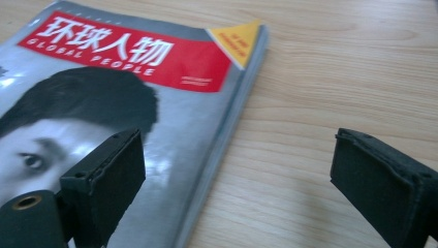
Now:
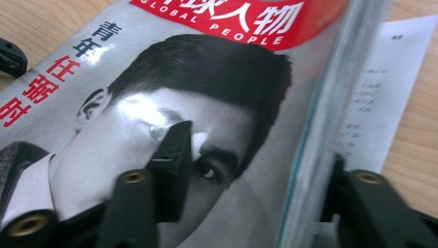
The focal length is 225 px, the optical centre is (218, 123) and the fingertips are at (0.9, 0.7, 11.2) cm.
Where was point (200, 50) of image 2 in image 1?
[81, 81]
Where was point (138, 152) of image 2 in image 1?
[11, 182]
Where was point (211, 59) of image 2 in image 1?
[89, 88]
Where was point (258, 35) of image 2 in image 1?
[133, 63]
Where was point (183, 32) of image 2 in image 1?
[68, 67]
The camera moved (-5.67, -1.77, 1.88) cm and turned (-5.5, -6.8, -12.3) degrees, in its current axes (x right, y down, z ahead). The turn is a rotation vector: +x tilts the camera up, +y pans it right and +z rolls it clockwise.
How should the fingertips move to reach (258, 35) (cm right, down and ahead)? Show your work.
Same point in image 1: (133, 63)
Lens distortion: small
Corrected for the turn = (133, 63) rotated by (5.5, 6.8, 12.3) degrees = (177, 28)
Shift in x = 177 - 258 = -81 px
Pixels from centre = 177 - 218 = -41 px
Depth = (focal length * move right - pixels from centre * move ahead) / shift = (225 * (-5.67) - (-41) * 1.88) / (-81) = (-1275.75 - (-77.08)) / (-81) = -1198.67 / (-81) = 14.8 cm
Right of the camera = (x - centre x) * depth / focal length = (258 - 218) * 14.8 / 225 = 2.6 cm
Down from the camera = (y - centre y) * depth / focal length = (35 - 123) * 14.8 / 225 = -5.8 cm
Offset = (right, down, depth) - fingertips = (2.6, -5.8, 14.8) - (0.9, 0.7, 11.2) = (1.7, -6.5, 3.6) cm
Between the fingers? no
